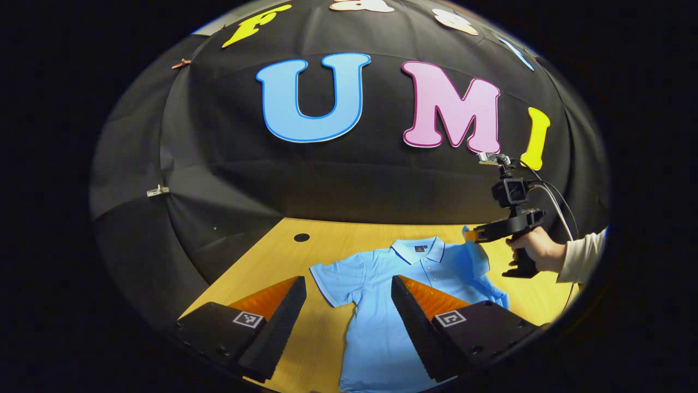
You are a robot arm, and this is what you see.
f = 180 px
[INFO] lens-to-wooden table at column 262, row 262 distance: 16.2 inches
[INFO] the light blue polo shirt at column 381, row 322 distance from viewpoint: 9.6 inches
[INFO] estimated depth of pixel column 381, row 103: 15.1 inches
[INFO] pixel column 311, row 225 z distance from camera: 24.6 inches
